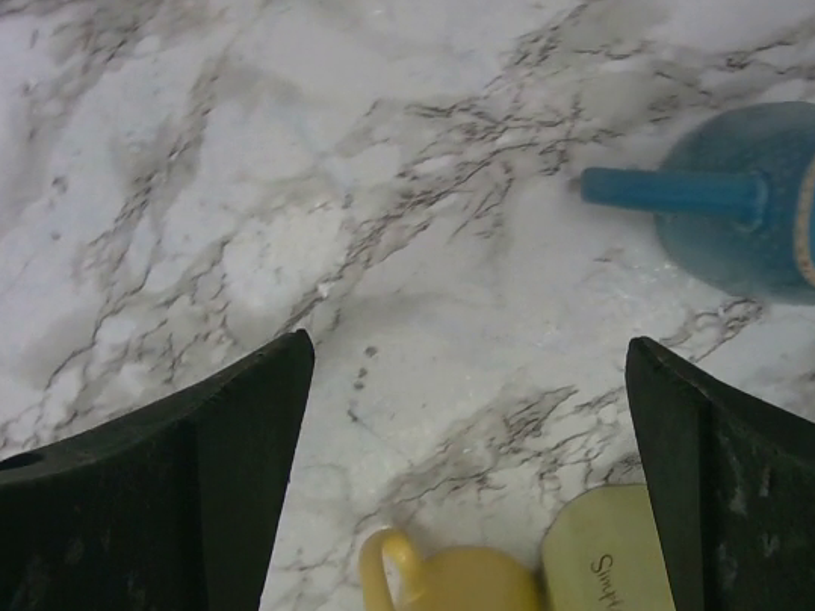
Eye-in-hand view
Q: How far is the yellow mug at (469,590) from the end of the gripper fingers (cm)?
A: 18.2
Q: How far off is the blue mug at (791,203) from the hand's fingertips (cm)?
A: 10.8
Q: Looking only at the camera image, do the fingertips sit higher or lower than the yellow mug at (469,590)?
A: higher
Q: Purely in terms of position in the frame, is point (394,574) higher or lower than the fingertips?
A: lower
